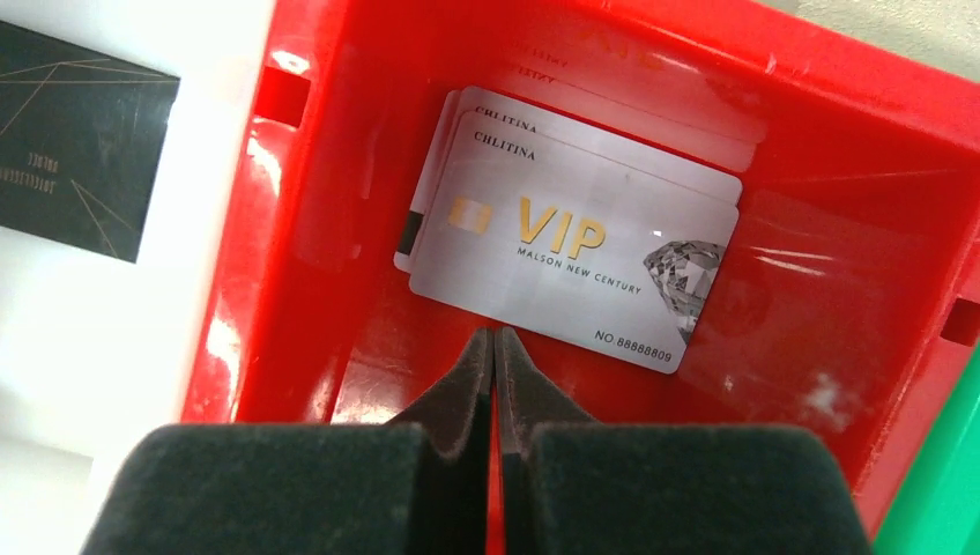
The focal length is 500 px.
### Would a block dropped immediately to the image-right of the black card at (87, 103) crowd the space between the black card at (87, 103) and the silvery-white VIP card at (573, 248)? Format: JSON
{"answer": "yes"}

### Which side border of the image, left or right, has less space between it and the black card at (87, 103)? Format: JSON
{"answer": "left"}

